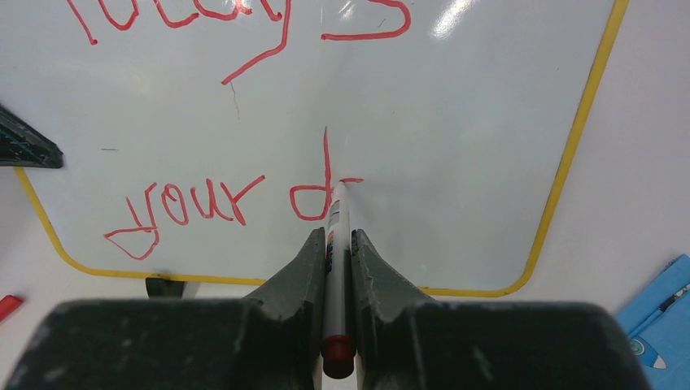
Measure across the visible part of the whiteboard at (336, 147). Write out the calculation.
Real size ≈ 32.9 cm
Edges: (60, 147), (574, 147)
Size in the image = 574 − 60 = 514 px
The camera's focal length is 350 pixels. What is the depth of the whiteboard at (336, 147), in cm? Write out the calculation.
Distance from the camera = focal length × real size ÷ size in the image = 350 × 32.9 ÷ 514 = 22.4 cm
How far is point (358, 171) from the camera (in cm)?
22.6
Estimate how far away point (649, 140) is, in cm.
33.4
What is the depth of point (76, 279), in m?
0.298
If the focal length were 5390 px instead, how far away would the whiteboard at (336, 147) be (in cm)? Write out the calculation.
Distance from the camera = focal length × real size ÷ size in the image = 5390 × 32.9 ÷ 514 = 345.0 cm
